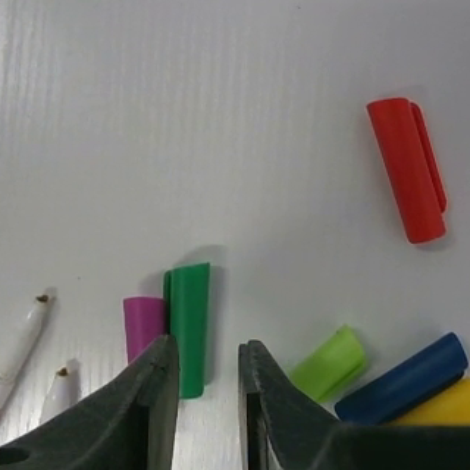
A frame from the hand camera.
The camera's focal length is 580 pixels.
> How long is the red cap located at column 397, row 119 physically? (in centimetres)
4.0 centimetres
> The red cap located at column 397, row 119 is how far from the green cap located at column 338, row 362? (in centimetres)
7.0 centimetres
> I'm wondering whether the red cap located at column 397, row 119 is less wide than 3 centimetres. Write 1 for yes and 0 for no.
1
